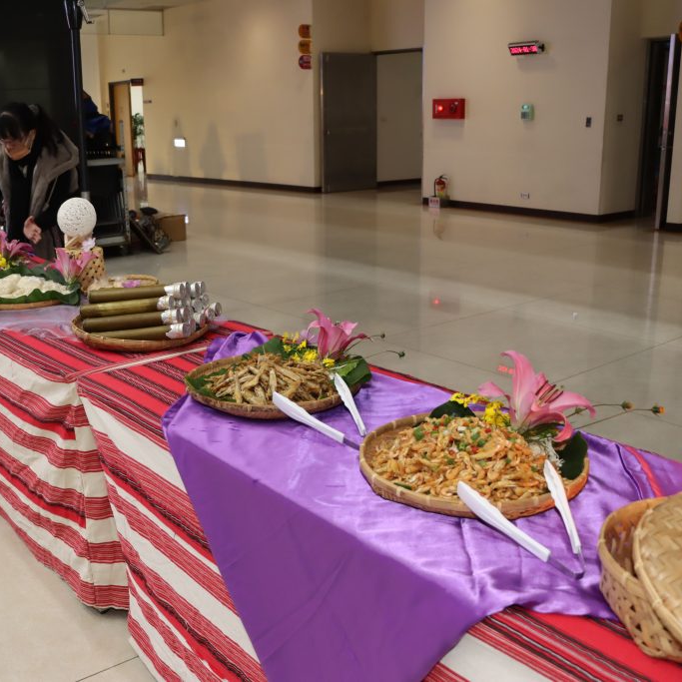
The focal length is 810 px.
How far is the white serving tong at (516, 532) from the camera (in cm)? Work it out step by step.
Edges: (457, 487), (578, 579)
Actual size ~ 23.7 cm
Apparent size = sqrt((578 - 457)**2 + (579 - 487)**2) = 152 px
Distance from the camera = focal length * actual size / apparent size = 810 * 23.7 / 152 = 126.3 cm
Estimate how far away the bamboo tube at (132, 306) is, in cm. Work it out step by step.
Edges: (79, 312), (186, 300)
Actual size ~ 32.6 cm
Apparent size = sqrt((186 - 79)**2 + (312 - 300)**2) = 108 px
Distance from the camera = focal length * actual size / apparent size = 810 * 32.6 / 108 = 244.5 cm
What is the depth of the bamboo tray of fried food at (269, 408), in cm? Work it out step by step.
Edges: (184, 379), (341, 403)
Actual size ~ 35.9 cm
Apparent size = sqrt((341 - 184)**2 + (403 - 379)**2) = 159 px
Distance from the camera = focal length * actual size / apparent size = 810 * 35.9 / 159 = 182.9 cm
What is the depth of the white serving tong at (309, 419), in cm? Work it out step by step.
Edges: (272, 396), (357, 450)
Actual size ~ 21.3 cm
Apparent size = sqrt((357 - 272)**2 + (450 - 396)**2) = 101 px
Distance from the camera = focal length * actual size / apparent size = 810 * 21.3 / 101 = 170.8 cm
